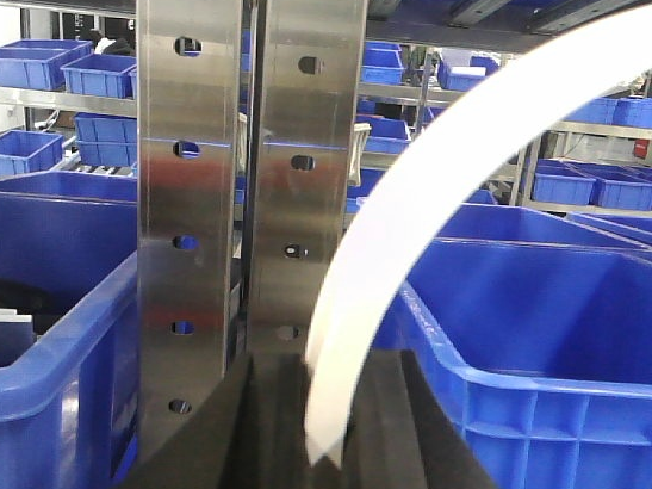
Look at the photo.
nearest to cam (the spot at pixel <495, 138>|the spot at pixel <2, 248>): the spot at pixel <495, 138>
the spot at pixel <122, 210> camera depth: 0.658 m
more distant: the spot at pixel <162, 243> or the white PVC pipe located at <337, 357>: the spot at pixel <162, 243>
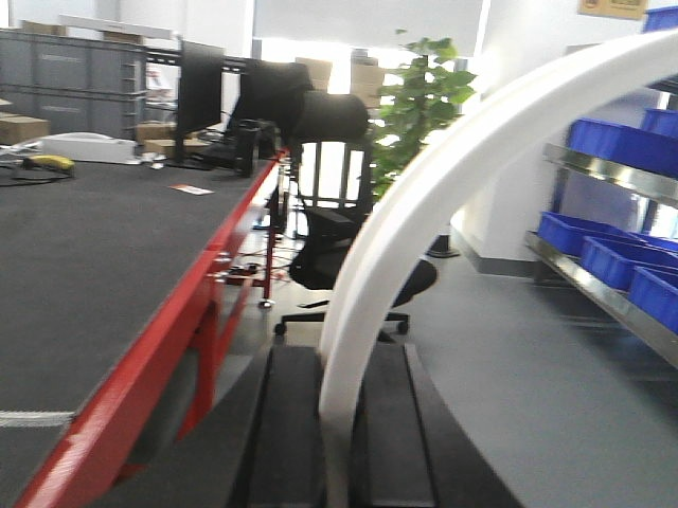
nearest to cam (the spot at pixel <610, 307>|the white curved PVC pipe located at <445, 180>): the white curved PVC pipe located at <445, 180>
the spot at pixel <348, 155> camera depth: 2.468 m
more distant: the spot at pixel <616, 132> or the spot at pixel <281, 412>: the spot at pixel <616, 132>
